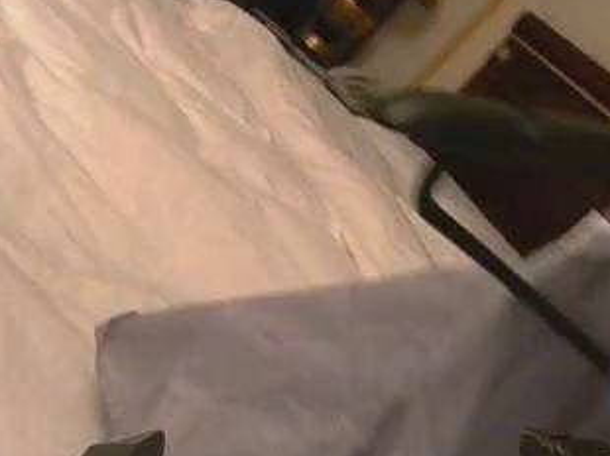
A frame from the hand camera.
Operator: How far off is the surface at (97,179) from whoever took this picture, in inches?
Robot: approximately 27.3 inches
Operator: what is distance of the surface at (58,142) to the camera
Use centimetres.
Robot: approximately 67.8 centimetres
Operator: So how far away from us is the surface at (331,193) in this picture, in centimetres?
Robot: approximately 121.9 centimetres
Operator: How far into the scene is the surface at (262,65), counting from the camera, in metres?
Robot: approximately 1.571 metres
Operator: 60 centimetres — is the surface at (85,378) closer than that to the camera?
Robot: yes
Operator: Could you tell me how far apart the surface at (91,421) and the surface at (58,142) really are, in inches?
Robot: approximately 12.5 inches
